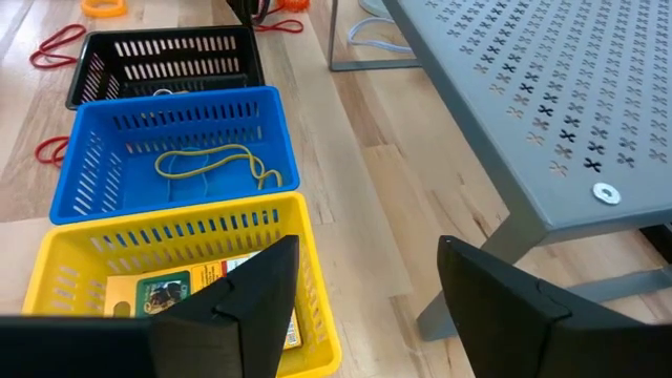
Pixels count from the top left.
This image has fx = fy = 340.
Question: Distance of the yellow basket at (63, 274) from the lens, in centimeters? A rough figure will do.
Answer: 19 centimeters.

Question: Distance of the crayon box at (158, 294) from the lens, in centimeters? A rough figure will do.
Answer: 22 centimeters.

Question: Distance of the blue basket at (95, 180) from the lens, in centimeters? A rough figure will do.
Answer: 25 centimeters.

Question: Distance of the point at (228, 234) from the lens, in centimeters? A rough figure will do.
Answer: 24 centimeters.

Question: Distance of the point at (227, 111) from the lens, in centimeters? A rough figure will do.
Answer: 29 centimeters.

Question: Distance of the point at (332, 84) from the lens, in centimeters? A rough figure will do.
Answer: 39 centimeters.

